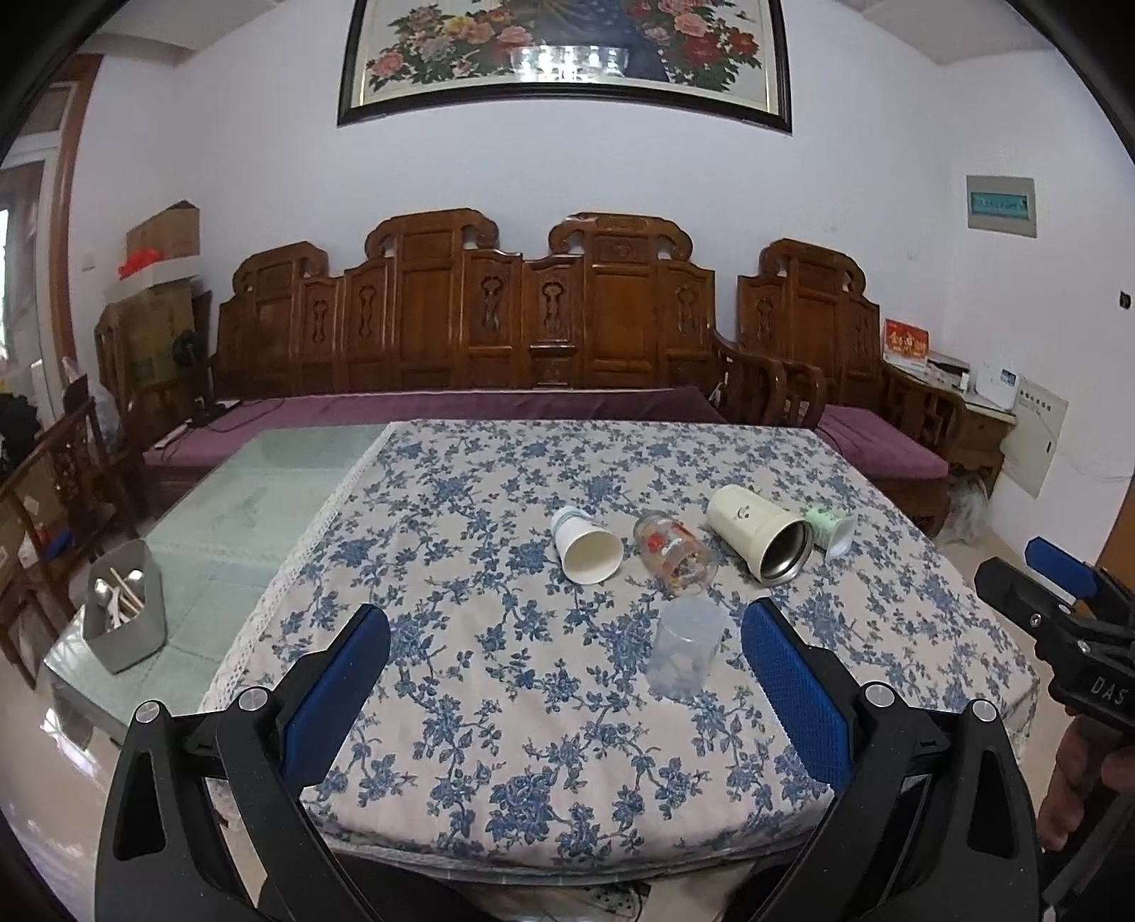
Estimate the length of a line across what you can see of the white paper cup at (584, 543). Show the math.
Physical span ~ 6.7 cm
Edges: (563, 573), (598, 524)
Apparent span = sqrt((598 - 563)**2 + (573 - 524)**2) = 60 px
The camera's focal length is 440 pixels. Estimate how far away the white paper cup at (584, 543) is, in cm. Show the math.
Distance from the camera = focal length * physical span / apparent span = 440 * 6.7 / 60 = 49.1 cm
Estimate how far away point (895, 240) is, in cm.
131.8
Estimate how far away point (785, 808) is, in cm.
24.2
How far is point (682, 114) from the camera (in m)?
1.179
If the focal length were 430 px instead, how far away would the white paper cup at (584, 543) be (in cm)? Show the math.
Distance from the camera = focal length * physical span / apparent span = 430 * 6.7 / 60 = 48.0 cm
